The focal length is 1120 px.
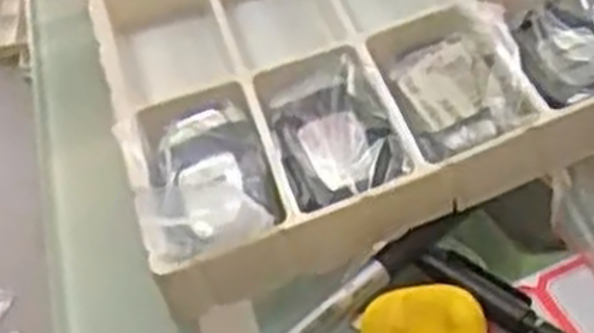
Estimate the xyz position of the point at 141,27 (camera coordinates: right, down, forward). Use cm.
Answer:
(-6.8, -6.1, 50.0)

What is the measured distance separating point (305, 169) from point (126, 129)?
0.077m

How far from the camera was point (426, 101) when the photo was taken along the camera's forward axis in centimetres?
40.6

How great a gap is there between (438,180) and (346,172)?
0.114 ft

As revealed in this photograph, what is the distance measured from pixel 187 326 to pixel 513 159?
12.4cm

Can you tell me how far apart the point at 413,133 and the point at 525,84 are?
0.043 meters

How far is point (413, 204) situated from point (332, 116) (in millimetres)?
52

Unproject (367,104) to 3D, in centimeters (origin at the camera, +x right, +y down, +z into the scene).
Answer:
(2.6, -2.3, 41.6)

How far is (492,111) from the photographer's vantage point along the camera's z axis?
1.268ft

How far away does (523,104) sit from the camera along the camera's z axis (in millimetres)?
377

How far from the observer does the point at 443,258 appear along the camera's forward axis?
1.237ft

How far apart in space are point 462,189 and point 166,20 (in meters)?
0.179

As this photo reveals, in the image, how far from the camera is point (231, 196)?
1.253 ft

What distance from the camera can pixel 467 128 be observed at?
388mm

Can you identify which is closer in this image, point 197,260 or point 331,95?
point 197,260

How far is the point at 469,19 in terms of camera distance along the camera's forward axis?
43.0 cm

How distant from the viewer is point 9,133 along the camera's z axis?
1.896 m

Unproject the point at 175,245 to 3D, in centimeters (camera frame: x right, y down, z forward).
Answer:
(-4.1, 2.7, 37.7)

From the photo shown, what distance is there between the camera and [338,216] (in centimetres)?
37.7

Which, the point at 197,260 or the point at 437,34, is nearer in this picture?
the point at 197,260
